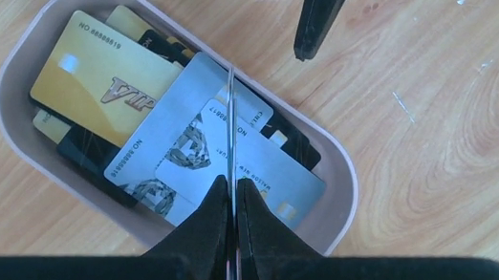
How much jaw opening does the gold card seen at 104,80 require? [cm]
6.0
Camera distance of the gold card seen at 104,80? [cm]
22.4
